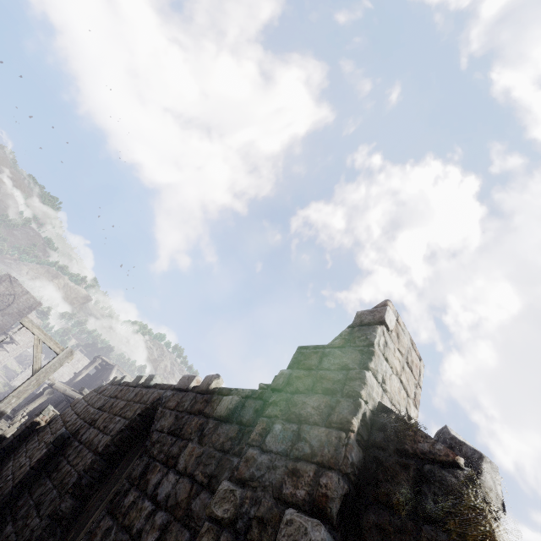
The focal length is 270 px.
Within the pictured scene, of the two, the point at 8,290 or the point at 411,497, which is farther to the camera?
the point at 8,290

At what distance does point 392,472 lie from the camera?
237 cm

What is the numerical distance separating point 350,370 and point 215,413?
2.52 metres

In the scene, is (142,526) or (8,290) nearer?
(142,526)

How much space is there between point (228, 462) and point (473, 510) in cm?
274

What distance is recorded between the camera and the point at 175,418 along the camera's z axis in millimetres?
5207

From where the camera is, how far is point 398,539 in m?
2.00

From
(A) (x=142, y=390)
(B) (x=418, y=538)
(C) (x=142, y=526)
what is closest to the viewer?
(B) (x=418, y=538)

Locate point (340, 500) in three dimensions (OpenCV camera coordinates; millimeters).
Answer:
(583, 1919, 2262)

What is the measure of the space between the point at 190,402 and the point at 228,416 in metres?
1.46

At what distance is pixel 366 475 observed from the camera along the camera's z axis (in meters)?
2.48

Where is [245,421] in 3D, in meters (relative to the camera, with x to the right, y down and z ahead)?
(-0.37, 2.23, 4.00)

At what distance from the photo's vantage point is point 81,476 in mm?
5707

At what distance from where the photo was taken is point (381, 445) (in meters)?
2.61

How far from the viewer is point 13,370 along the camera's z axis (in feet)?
206

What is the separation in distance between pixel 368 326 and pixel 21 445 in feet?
46.4

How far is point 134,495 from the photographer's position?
418 centimetres

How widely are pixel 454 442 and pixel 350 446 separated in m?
0.92

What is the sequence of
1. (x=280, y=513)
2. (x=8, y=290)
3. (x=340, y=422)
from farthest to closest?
(x=8, y=290) → (x=340, y=422) → (x=280, y=513)

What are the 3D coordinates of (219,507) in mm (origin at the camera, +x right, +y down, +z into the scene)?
(-511, 2369, 2703)

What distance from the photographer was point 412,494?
213 cm

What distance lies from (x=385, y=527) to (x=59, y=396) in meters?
42.0
